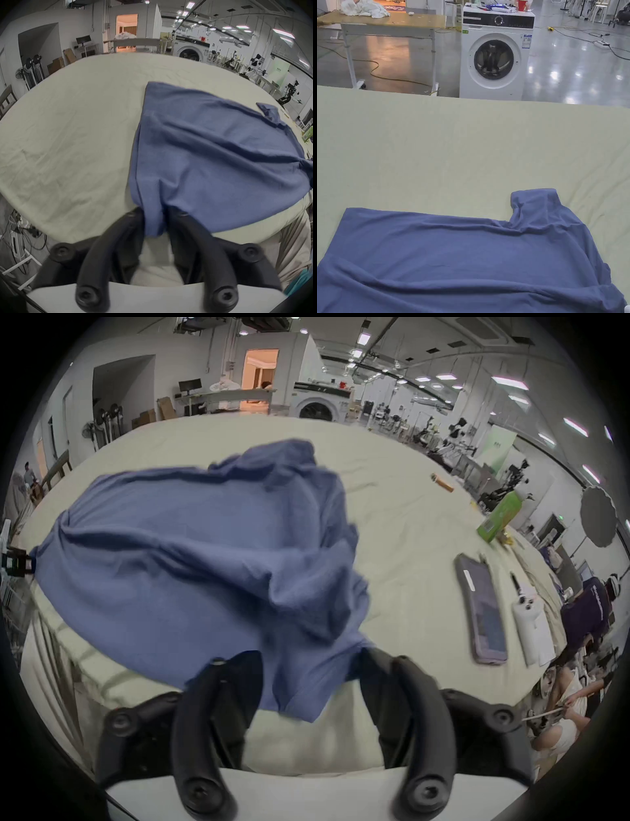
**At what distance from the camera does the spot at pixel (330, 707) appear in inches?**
around 4.5 in

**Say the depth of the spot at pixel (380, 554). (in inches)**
around 8.1 in

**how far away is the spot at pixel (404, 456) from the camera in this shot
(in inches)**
around 24.2 in

